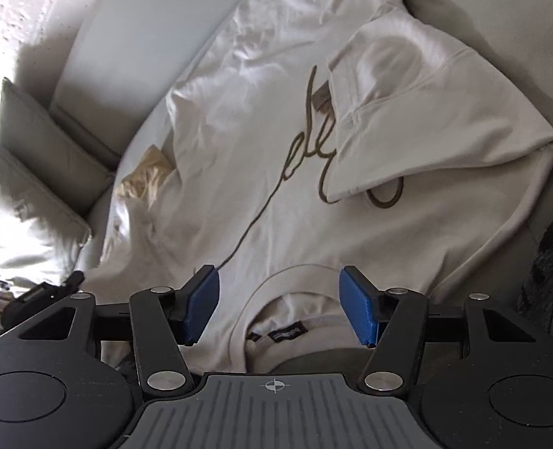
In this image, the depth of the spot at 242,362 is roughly 25.9 cm.
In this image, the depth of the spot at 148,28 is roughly 64.8 cm.
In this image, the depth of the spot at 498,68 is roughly 17.7 cm.
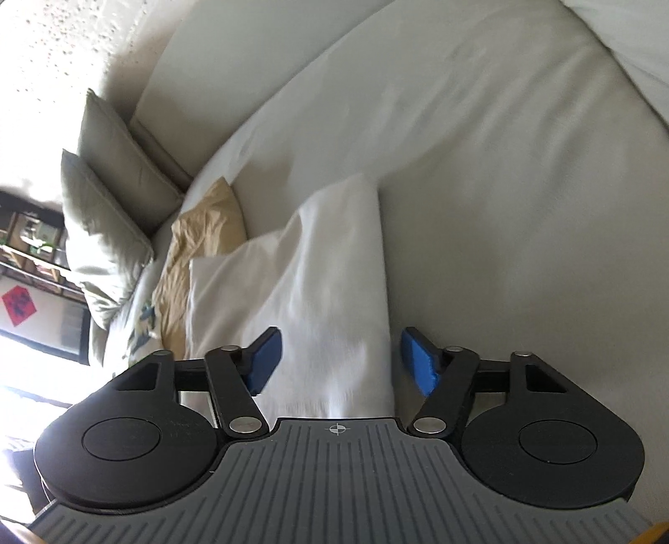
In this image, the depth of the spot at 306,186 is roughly 26.9 cm.
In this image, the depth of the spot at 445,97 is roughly 17.9 cm.
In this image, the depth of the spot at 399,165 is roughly 18.8 cm.
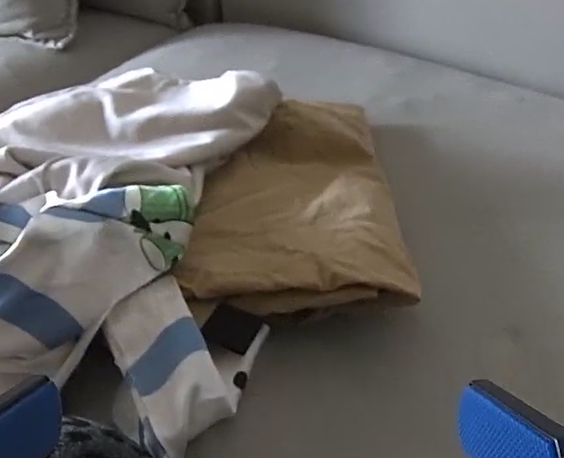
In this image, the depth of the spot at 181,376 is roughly 32.8 cm.
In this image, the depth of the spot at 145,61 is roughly 76.4 cm.
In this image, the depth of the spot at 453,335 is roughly 38.8 cm.
